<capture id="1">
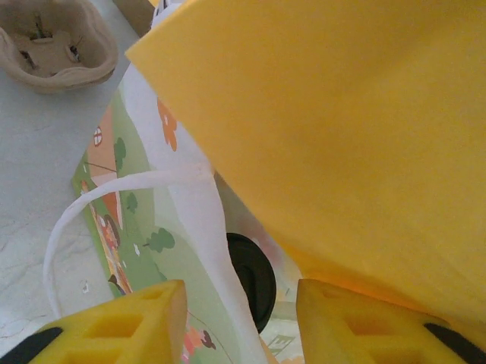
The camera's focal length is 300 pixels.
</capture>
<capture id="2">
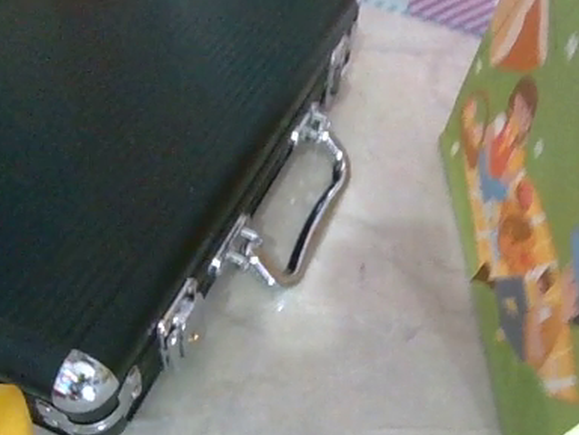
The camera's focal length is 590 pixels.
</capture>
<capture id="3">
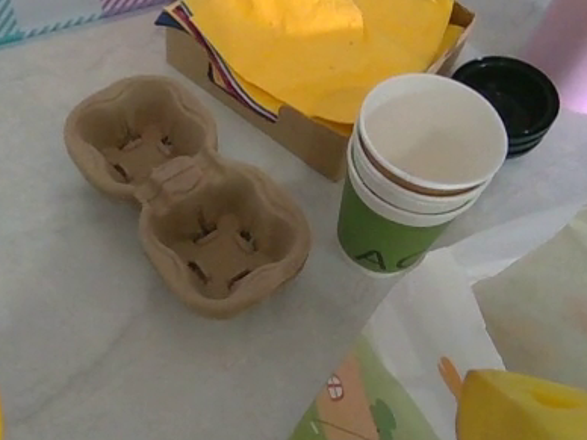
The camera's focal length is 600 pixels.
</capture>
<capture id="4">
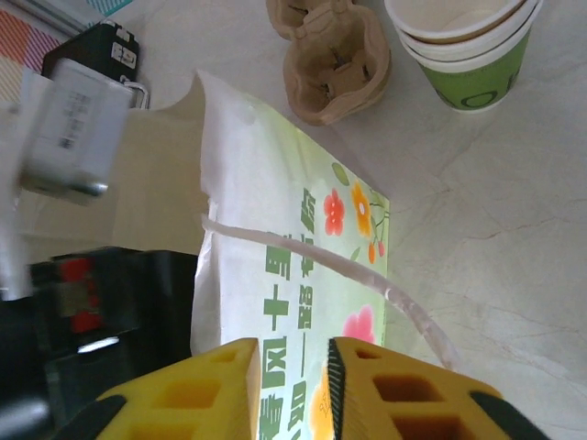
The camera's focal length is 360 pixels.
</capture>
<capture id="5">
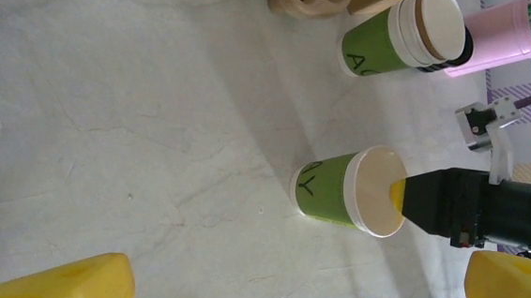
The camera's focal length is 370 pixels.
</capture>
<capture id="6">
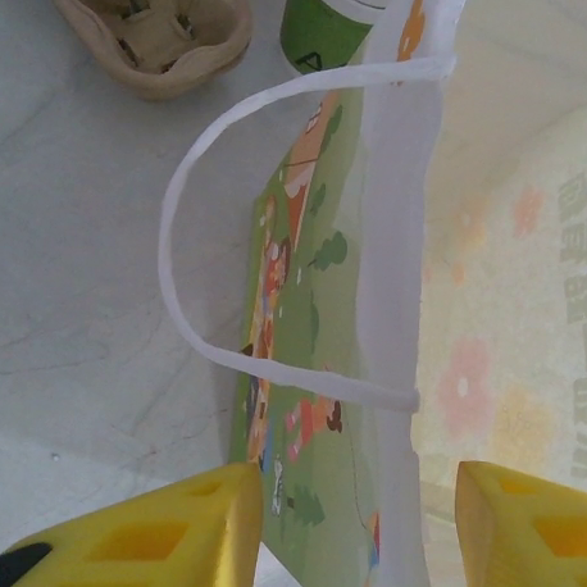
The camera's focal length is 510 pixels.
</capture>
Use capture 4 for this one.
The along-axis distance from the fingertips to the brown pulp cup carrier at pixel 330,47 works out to 14 inches.
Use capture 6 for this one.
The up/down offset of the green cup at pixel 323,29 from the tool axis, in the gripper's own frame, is 3 inches up.
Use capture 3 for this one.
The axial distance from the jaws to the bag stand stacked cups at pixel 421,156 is 10 inches.
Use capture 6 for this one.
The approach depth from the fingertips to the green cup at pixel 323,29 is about 12 inches.
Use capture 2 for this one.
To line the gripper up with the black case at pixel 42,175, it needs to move 4 inches to the left.
